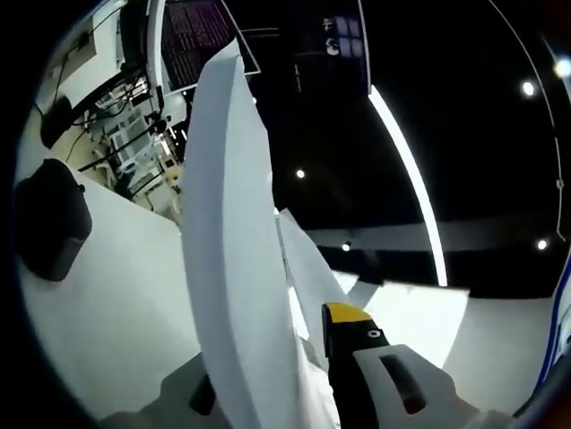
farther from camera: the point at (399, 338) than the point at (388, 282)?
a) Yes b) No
b)
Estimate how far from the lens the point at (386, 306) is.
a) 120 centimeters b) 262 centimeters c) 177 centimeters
b)
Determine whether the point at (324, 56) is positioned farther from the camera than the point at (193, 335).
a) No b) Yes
b)
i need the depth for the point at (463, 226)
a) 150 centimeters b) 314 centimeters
a)
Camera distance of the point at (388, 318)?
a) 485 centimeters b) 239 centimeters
b)
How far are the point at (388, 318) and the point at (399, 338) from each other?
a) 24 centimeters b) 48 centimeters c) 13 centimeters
b)
